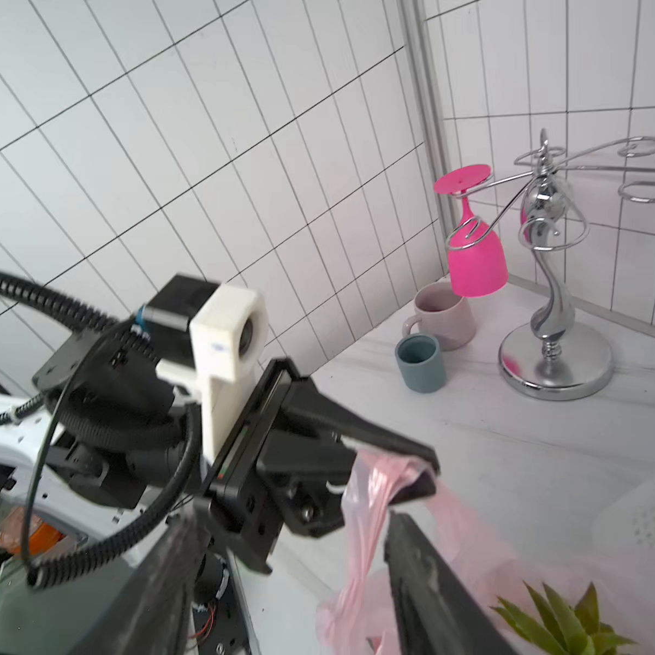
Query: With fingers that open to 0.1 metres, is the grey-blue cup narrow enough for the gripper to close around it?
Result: yes
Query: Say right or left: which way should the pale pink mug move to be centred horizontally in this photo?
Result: left
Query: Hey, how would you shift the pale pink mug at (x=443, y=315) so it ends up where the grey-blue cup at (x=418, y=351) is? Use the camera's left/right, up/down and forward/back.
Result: left 0.043 metres, then down 0.060 metres, then forward 0.004 metres
